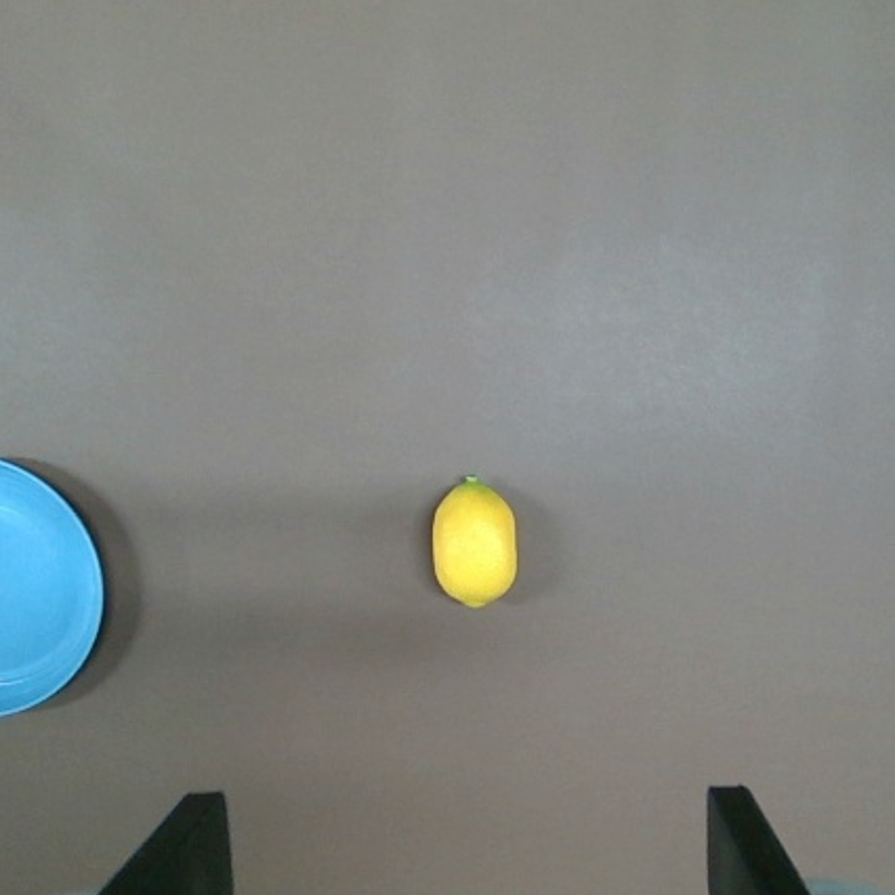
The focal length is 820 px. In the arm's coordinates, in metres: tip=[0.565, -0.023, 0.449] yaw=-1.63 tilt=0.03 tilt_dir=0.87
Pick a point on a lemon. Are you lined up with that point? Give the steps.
Lemon: at (471, 543)
Where the gripper would land: (515, 532)
Gap right in the image ≈ -0.029 m
Gap up in the image ≈ -0.005 m
Image right, in the arm's axes = (cos(yaw), sin(yaw)) = (cos(-1.63), sin(-1.63)) = (-0.059, -0.998)
Image up, in the arm's axes = (-sin(yaw), cos(yaw)) = (0.998, -0.059)
Move = gap right · image right + gap up · image up = -0.029 · (-0.059, -0.998) + (-0.005) · (0.998, -0.059) = (-0.003, 0.029) m
New position = tip + move = (0.565, -0.023) + (-0.003, 0.029) = (0.562, 0.006) m
Distance to move = √((-0.003)² + 0.029²) = 0.029 m
Lined up (within 0.02 m)? 0.029 ≥ 0.02, so no
